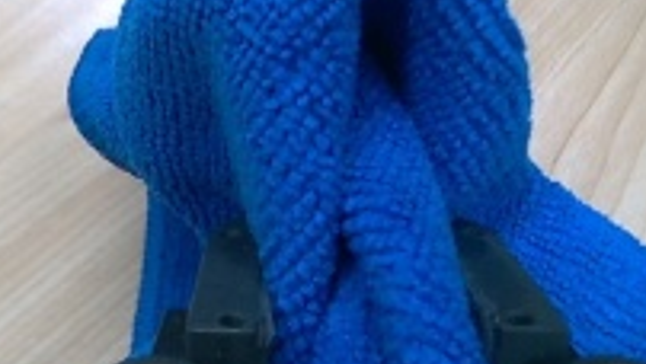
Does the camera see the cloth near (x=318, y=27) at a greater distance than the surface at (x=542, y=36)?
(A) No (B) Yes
(A)
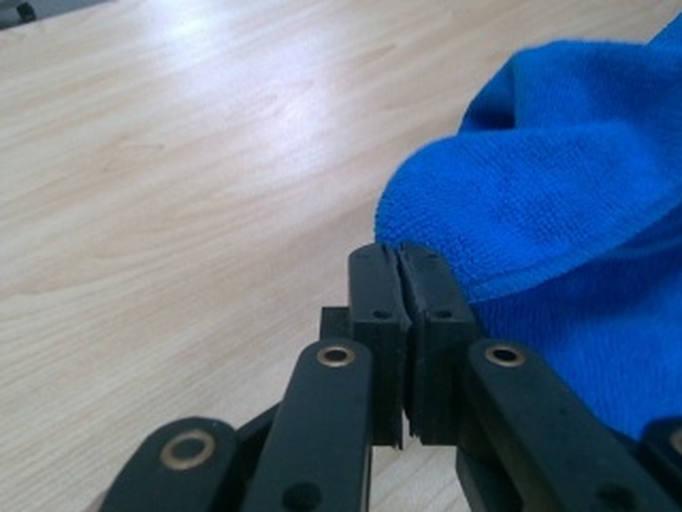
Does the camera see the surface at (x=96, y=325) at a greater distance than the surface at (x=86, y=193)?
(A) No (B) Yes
(A)
